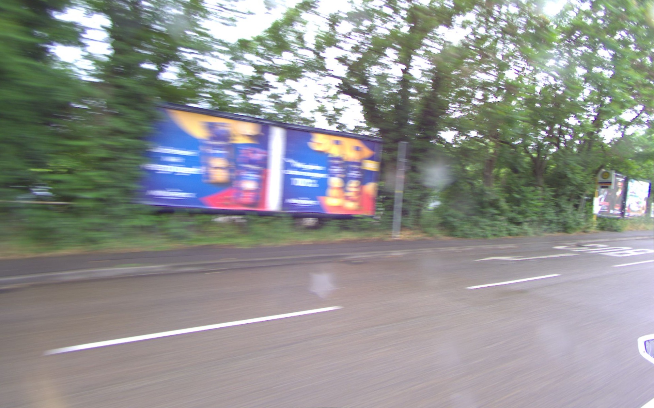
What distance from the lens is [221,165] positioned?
9.73 m

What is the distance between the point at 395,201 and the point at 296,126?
13.6ft

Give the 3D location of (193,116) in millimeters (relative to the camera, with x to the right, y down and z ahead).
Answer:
(-3777, -2403, 9310)

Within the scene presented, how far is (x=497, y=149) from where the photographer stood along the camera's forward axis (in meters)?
15.8

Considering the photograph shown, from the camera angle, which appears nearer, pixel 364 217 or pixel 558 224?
pixel 364 217

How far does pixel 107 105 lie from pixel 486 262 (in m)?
10.3

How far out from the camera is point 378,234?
11.4 meters

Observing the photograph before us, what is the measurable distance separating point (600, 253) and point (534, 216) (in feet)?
15.6

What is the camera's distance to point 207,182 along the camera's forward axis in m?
9.57

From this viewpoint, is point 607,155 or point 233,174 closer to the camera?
point 233,174

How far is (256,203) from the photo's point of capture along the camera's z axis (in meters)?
10.3

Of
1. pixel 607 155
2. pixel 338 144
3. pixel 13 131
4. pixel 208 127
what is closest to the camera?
pixel 13 131

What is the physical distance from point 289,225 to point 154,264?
15.8 feet

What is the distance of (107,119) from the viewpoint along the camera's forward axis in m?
7.47

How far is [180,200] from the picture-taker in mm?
9316

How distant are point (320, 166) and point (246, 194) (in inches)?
102

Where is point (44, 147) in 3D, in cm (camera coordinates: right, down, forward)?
(-627, -126, 738)

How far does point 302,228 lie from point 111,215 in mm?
5585

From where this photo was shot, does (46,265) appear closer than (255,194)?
Yes

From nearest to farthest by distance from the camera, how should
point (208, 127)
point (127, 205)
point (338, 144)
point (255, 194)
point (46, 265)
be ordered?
1. point (46, 265)
2. point (127, 205)
3. point (208, 127)
4. point (255, 194)
5. point (338, 144)

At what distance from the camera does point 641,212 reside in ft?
80.2

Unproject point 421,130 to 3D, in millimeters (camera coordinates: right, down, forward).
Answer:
(3399, -2710, 12432)

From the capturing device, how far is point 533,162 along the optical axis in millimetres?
16753
